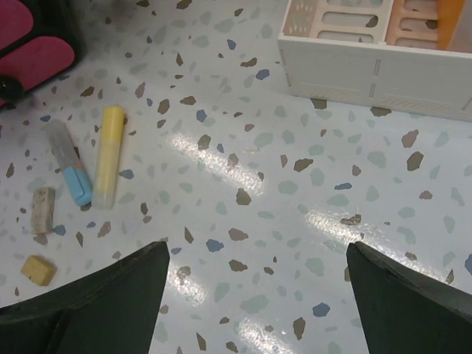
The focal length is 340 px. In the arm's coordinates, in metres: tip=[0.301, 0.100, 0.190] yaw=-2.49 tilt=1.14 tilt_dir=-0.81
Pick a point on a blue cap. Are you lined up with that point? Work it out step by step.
Blue cap: at (77, 180)
Where the gripper would land if it went straight down: (299, 273)
Gap right in the image ≈ -0.242 m
Gap up in the image ≈ 0.103 m
Image right, in the arm's axes = (cos(yaw), sin(yaw)) = (cos(-2.49), sin(-2.49)) = (-0.795, -0.606)
Image up, in the arm's axes = (-sin(yaw), cos(yaw)) = (0.606, -0.795)
Move = gap right × image right + gap up × image up = -0.242 × (-0.795, -0.606) + 0.103 × (0.606, -0.795) = (0.255, 0.065) m
Target = tip + move = (0.301, 0.100) + (0.255, 0.065) = (0.556, 0.165) m
Length of the move = √(0.255² + 0.065²) = 0.263 m
Lined up (within 0.02 m)? 0.263 ≥ 0.02, so no
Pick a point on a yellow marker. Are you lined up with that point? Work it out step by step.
Yellow marker: at (113, 114)
Where the gripper would land if it went straight down: (299, 273)
Gap right in the image ≈ -0.202 m
Gap up in the image ≈ 0.177 m
Image right, in the arm's axes = (cos(yaw), sin(yaw)) = (cos(-2.49), sin(-2.49)) = (-0.795, -0.606)
Image up, in the arm's axes = (-sin(yaw), cos(yaw)) = (0.606, -0.795)
Move = gap right × image right + gap up × image up = -0.202 × (-0.795, -0.606) + 0.177 × (0.606, -0.795) = (0.268, -0.018) m
Target = tip + move = (0.301, 0.100) + (0.268, -0.018) = (0.569, 0.082) m
Length of the move = √(0.268² + (-0.018)²) = 0.269 m
Lined up (within 0.02 m)? 0.269 ≥ 0.02, so no
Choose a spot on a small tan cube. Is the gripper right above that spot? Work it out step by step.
Small tan cube: at (37, 268)
Where the gripper would land if it went straight down: (299, 273)
Gap right in the image ≈ -0.286 m
Gap up in the image ≈ 0.007 m
Image right, in the arm's axes = (cos(yaw), sin(yaw)) = (cos(-2.49), sin(-2.49)) = (-0.795, -0.606)
Image up, in the arm's axes = (-sin(yaw), cos(yaw)) = (0.606, -0.795)
Move = gap right × image right + gap up × image up = -0.286 × (-0.795, -0.606) + 0.007 × (0.606, -0.795) = (0.232, 0.168) m
Target = tip + move = (0.301, 0.100) + (0.232, 0.168) = (0.533, 0.268) m
Length of the move = √(0.232² + 0.168²) = 0.286 m
Lined up (within 0.02 m)? 0.286 ≥ 0.02, so no
